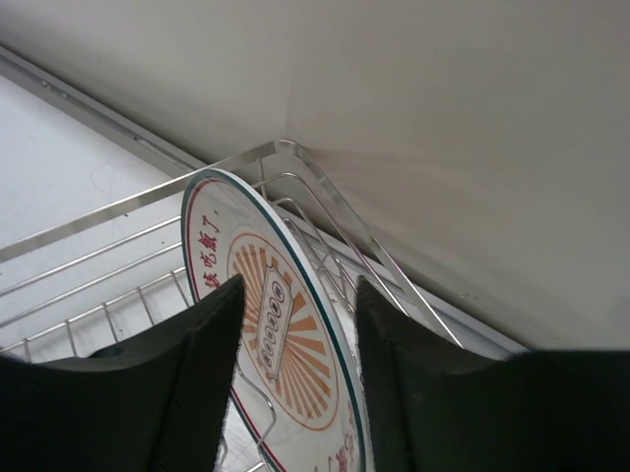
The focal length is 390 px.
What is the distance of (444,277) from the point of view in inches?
13.19

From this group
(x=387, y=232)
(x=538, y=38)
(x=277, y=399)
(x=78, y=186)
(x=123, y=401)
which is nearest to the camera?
(x=123, y=401)

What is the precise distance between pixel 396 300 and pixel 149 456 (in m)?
0.293

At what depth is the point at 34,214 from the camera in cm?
37.7

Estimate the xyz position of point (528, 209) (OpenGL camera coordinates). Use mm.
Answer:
(124, 19, -223)

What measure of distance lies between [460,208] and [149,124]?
1.142ft

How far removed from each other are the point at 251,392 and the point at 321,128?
20.4 cm

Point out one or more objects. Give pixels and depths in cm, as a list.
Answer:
- plate (276, 334): 23.2 cm

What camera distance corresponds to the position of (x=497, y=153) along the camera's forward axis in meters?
0.205

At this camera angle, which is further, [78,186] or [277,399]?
[78,186]

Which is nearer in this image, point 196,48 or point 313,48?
point 313,48

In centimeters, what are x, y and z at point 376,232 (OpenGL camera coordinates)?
(5.3, 0.8, -33.7)

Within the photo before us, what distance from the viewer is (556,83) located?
0.524 ft

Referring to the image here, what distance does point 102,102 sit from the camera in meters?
0.450

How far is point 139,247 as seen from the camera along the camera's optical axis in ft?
1.196

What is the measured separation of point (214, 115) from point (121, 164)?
14.0 cm

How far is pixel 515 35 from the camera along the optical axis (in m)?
0.155

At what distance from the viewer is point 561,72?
15.5 cm
